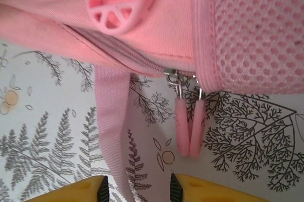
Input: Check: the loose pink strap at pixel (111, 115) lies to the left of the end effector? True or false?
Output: true
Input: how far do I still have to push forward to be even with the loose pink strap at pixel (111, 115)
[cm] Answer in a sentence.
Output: Measured along the approach axis, the fingertips are short of the loose pink strap at pixel (111, 115) by 4.4 cm.
